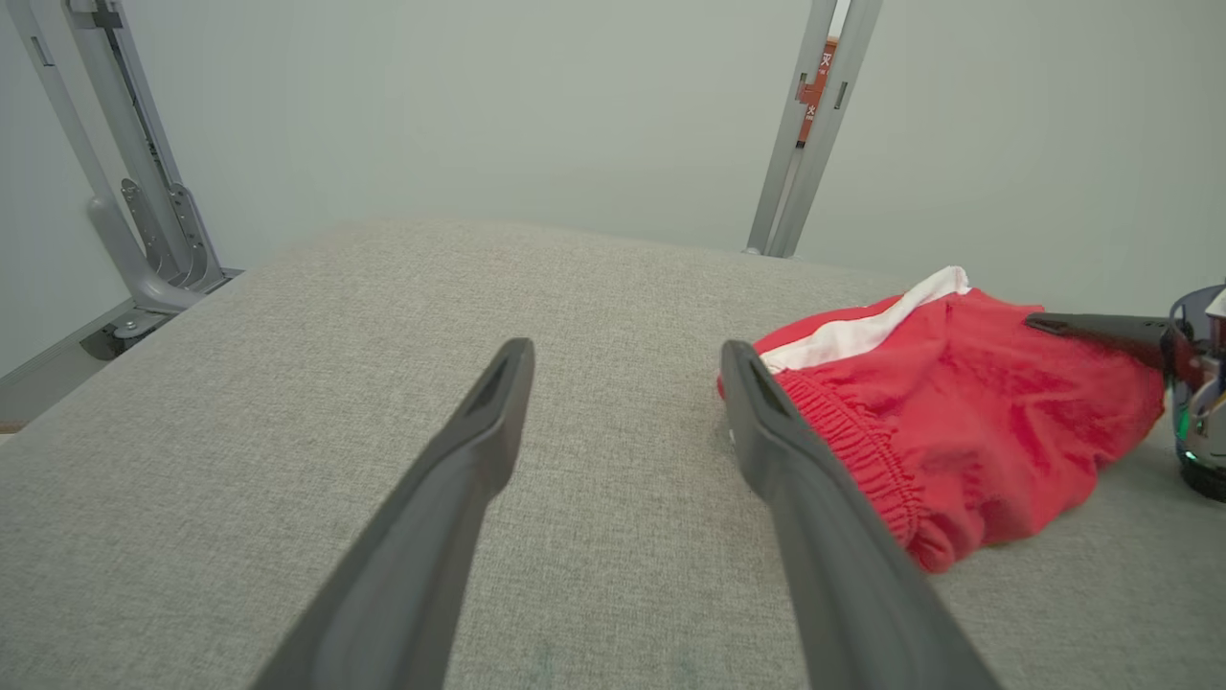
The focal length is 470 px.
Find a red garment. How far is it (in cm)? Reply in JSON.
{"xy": [951, 439], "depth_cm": 18.3}
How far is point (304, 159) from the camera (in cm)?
75.3
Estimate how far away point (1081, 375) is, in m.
0.250
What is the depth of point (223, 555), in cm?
17.9
